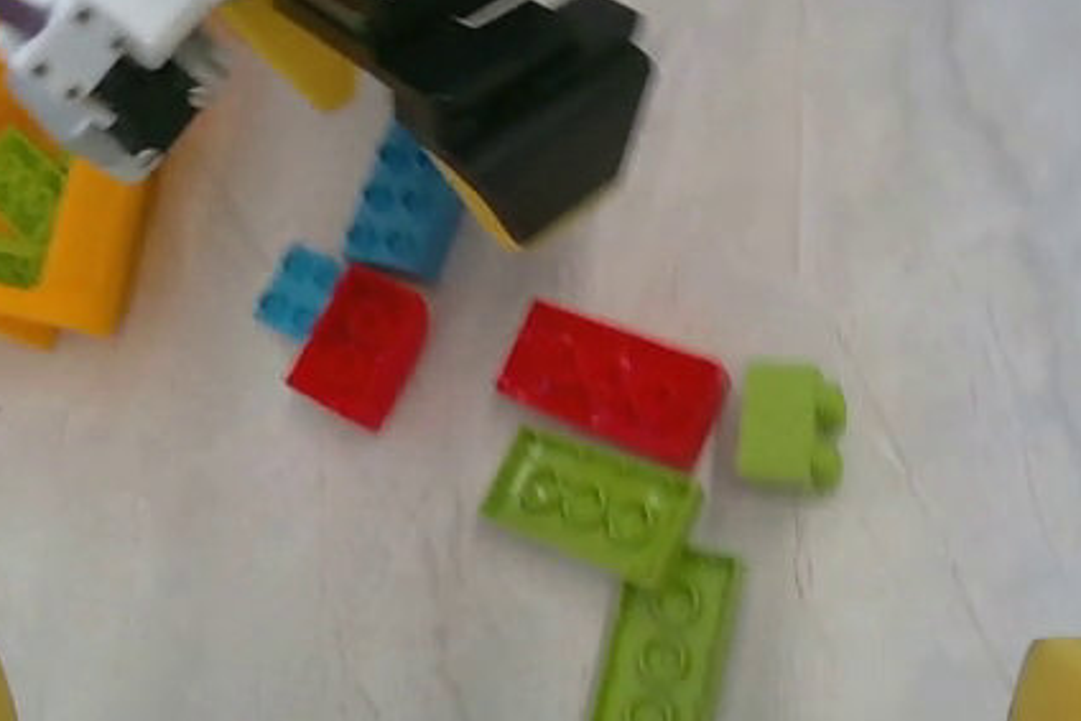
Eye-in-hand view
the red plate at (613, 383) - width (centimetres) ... 3
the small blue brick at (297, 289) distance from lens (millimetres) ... 357
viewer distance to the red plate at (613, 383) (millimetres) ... 297
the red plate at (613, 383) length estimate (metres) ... 0.07
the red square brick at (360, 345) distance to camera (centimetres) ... 34
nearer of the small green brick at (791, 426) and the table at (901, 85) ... small green brick
